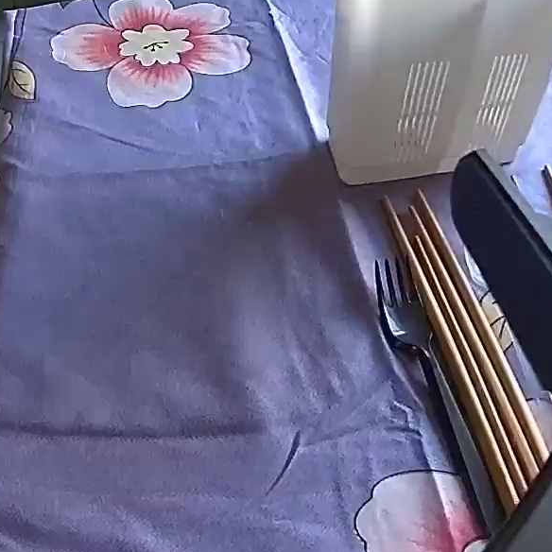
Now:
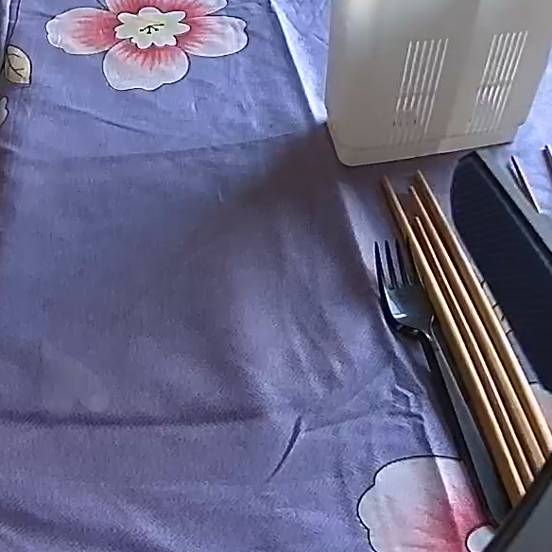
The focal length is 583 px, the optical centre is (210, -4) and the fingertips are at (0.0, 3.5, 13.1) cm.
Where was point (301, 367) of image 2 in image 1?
[300, 382]
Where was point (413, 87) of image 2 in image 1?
[414, 108]
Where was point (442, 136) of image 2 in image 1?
[443, 156]
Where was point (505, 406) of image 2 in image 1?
[502, 422]
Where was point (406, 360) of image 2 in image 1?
[404, 377]
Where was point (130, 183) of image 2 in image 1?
[134, 200]
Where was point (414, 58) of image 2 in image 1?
[416, 78]
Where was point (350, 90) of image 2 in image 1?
[352, 110]
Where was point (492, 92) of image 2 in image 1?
[493, 113]
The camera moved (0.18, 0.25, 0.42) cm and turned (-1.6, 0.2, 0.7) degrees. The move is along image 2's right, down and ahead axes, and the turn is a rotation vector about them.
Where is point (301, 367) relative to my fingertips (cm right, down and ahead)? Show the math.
Same point in image 1: (300, 382)
Lens distortion: too large to triangulate
Depth by eye: about 23.2 cm
Right of the camera: about 4.3 cm
Down from the camera: about 17.5 cm
Offset = (right, down, depth) - fingertips = (4.3, 17.5, 23.2) - (0.0, 3.5, 13.1) = (4.3, 14.0, 10.1) cm
If I closed now, would that point be between the fingertips? no
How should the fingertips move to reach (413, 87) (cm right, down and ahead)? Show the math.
Same point in image 1: (414, 108)
Lens distortion: too large to triangulate
Depth by eye: about 31.4 cm
Right of the camera: about 11.5 cm
Down from the camera: about 5.2 cm
Offset = (right, down, depth) - fingertips = (11.5, 5.2, 31.4) - (0.0, 3.5, 13.1) = (11.5, 1.7, 18.3) cm
If I closed now, would that point be between the fingertips? no
